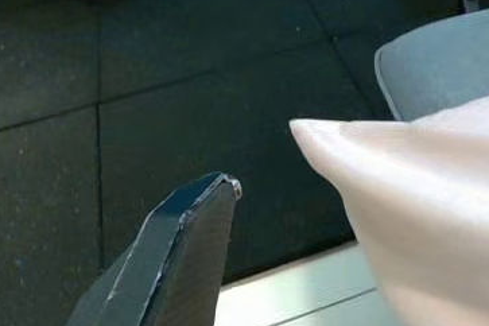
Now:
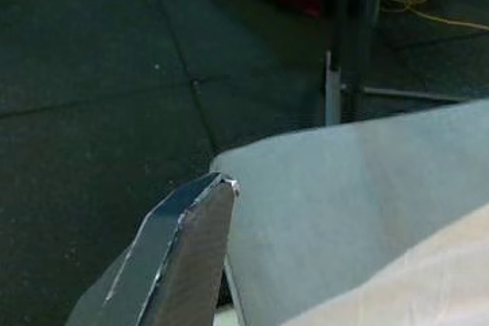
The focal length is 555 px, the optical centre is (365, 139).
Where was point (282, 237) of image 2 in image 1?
[457, 95]
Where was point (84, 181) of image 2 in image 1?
[246, 130]
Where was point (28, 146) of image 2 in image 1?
[196, 105]
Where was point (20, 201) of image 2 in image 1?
[195, 150]
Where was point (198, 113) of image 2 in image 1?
[341, 63]
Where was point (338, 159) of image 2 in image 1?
out of view
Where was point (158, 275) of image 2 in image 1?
on the gripper
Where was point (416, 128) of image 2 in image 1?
out of view
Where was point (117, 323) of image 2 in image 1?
on the gripper
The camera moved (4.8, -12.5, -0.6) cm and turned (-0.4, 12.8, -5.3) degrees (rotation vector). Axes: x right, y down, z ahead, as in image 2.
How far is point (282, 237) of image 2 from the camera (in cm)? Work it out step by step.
Match in image 1: (457, 95)
Lens distortion: small
Without the rotation = (457, 95) rotated by (0.4, -12.8, 5.3) degrees = (336, 95)
Shift in y = 95 - 237 = -142 px
Pixels from centre = 95 - 139 = -44 px
Depth = (focal length * move down - pixels from centre * move ahead) / shift = (555 * (-12.5) - (-44) * (-0.6)) / (-142) = (-6937.5 - 26.4) / (-142) = -6963.9 / (-142) = 49.0 cm
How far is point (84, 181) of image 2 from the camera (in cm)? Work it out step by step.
Match in image 1: (246, 130)
Lens distortion: small
Without the rotation = (246, 130) rotated by (0.4, -12.8, 5.3) degrees = (109, 107)
Shift in y = 107 - 181 = -74 px
Pixels from centre = 107 - 139 = -32 px
Depth = (focal length * move down - pixels from centre * move ahead) / shift = (555 * (-12.5) - (-32) * (-0.6)) / (-74) = (-6937.5 - 19.2) / (-74) = -6956.7 / (-74) = 94.0 cm
